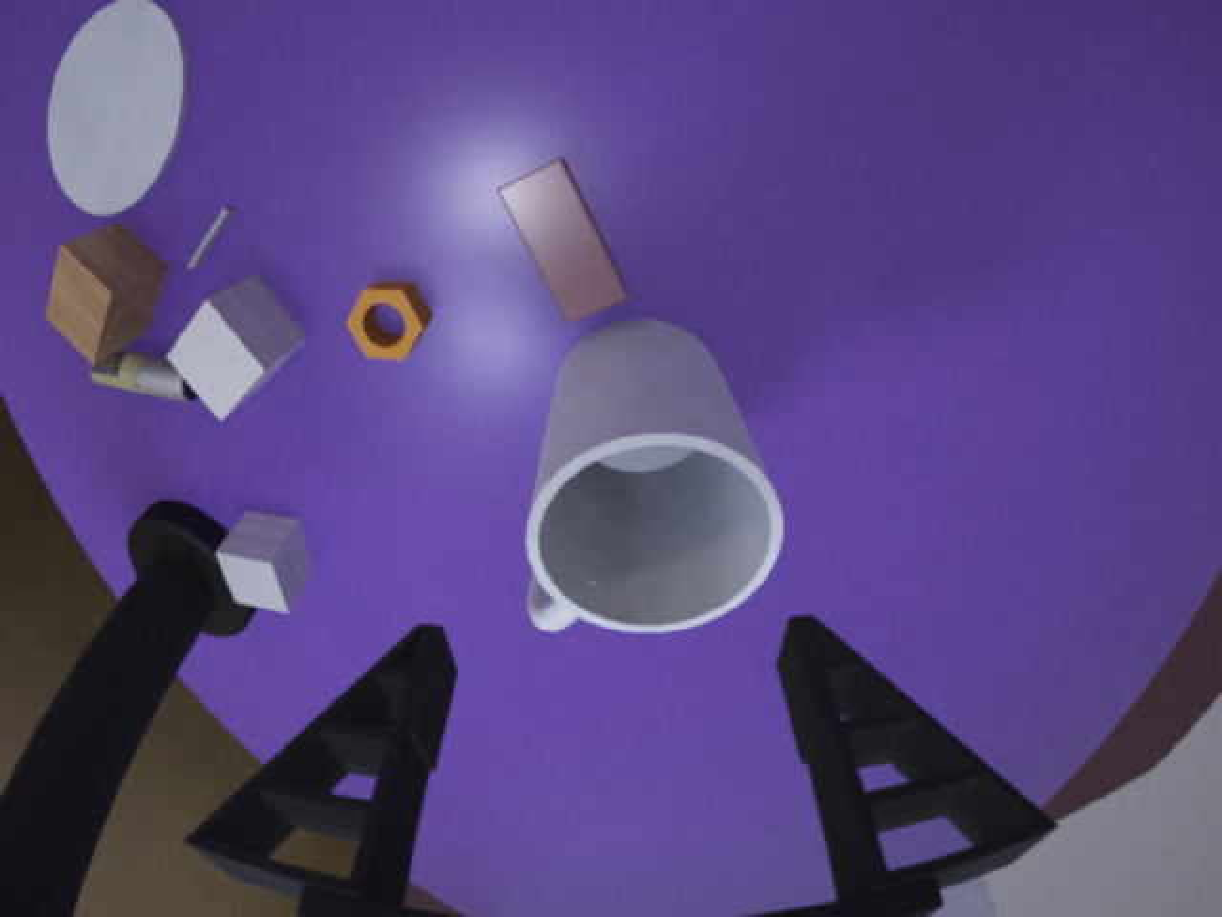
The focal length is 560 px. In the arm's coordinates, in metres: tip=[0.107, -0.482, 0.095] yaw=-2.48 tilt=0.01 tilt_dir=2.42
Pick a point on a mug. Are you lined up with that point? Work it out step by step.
Mug: pixel (650, 501)
Spot straight below the gripper: (612, 414)
Offset right in the picture: about 0.013 m
Offset up in the picture: about -0.025 m
Picture right, in the arm's axes = (cos(yaw), sin(yaw)) = (cos(-2.48), sin(-2.48)) = (-0.789, -0.614)
Picture up, in the arm's axes = (-sin(yaw), cos(yaw)) = (0.614, -0.789)
Move = offset right * picture right + offset up * picture up = 0.013 * (-0.789, -0.614) + (-0.025) * (0.614, -0.789) = (-0.026, 0.012) m
Target = tip + move = (0.107, -0.482) + (-0.026, 0.012) = (0.081, -0.470) m
Distance to move = sqrt((-0.026)^2 + 0.012^2) = 0.029 m
Lined up (within 0.02 m)? 0.029 >= 0.02, so no
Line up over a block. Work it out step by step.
Block: pixel (564, 241)
Spot straight below the gripper: (612, 414)
Offset right in the picture: about -0.013 m
Offset up in the picture: about 0.067 m
Picture right, in the arm's axes = (cos(yaw), sin(yaw)) = (cos(-2.48), sin(-2.48)) = (-0.789, -0.614)
Picture up, in the arm's axes = (-sin(yaw), cos(yaw)) = (0.614, -0.789)
Move = offset right * picture right + offset up * picture up = -0.013 * (-0.789, -0.614) + 0.067 * (0.614, -0.789) = (0.051, -0.045) m
Target = tip + move = (0.107, -0.482) + (0.051, -0.045) = (0.158, -0.527) m
Distance to move = sqrt(0.051^2 + (-0.045)^2) = 0.068 m
Lined up to begin with (within 0.02 m)? 0.068 >= 0.02, so no
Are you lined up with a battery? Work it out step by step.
Battery: pixel (144, 375)
Spot straight below the gripper: (612, 414)
Offset right in the picture: about -0.203 m
Offset up in the picture: about 0.037 m
Picture right, in the arm's axes = (cos(yaw), sin(yaw)) = (cos(-2.48), sin(-2.48)) = (-0.789, -0.614)
Picture up, in the arm's axes = (-sin(yaw), cos(yaw)) = (0.614, -0.789)
Move = offset right * picture right + offset up * picture up = -0.203 * (-0.789, -0.614) + 0.037 * (0.614, -0.789) = (0.183, 0.095) m
Target = tip + move = (0.107, -0.482) + (0.183, 0.095) = (0.290, -0.387) m
Distance to move = sqrt(0.183^2 + 0.095^2) = 0.206 m
Lined up (within 0.02 m)? 0.206 >= 0.02, so no
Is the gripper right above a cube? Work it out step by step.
Cube: pixel (105, 291)
Spot straight below the gripper: (612, 414)
Offset right in the picture: about -0.188 m
Offset up in the picture: about 0.081 m
Picture right, in the arm's axes = (cos(yaw), sin(yaw)) = (cos(-2.48), sin(-2.48)) = (-0.789, -0.614)
Picture up, in the arm's axes = (-sin(yaw), cos(yaw)) = (0.614, -0.789)
Move = offset right * picture right + offset up * picture up = -0.188 * (-0.789, -0.614) + 0.081 * (0.614, -0.789) = (0.198, 0.052) m
Target = tip + move = (0.107, -0.482) + (0.198, 0.052) = (0.305, -0.430) m
Distance to move = sqrt(0.198^2 + 0.052^2) = 0.205 m
Lined up (within 0.02 m)? 0.205 >= 0.02, so no
